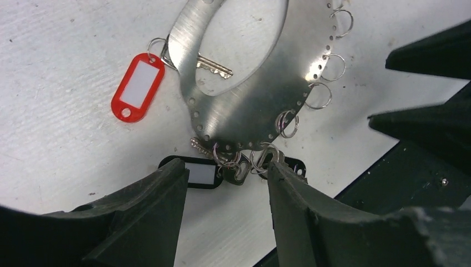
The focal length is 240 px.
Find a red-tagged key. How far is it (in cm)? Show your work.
Position in the image: (138, 87)
Edge pixels: (121, 120), (154, 55)
Apparent size = √((154 - 121)² + (120 - 55)²) = 73 px
True size ≈ 4.9 cm
Distance = focal length × true size / apparent size = 240 × 4.9 / 73 = 16.1 cm
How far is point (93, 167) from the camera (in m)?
0.154
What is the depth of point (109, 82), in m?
0.155
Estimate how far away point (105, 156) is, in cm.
15.6
